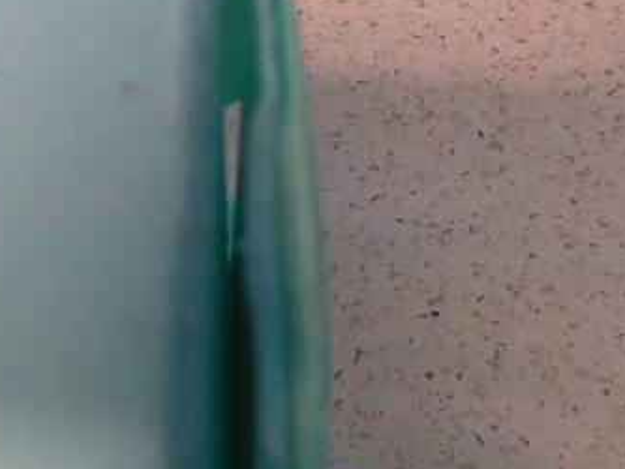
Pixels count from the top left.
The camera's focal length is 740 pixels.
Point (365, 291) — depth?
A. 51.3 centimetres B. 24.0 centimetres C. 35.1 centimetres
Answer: B
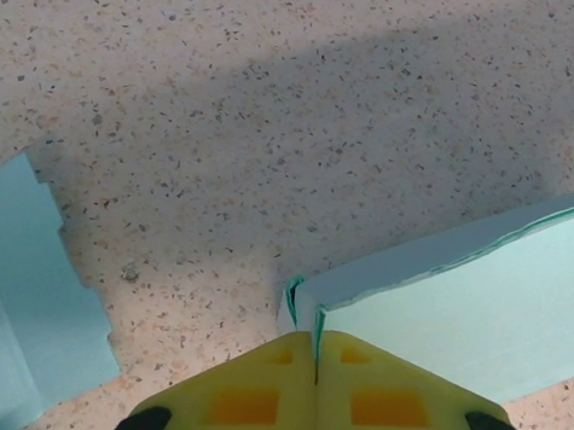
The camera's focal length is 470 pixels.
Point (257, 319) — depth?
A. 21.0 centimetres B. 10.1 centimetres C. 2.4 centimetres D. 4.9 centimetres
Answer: A
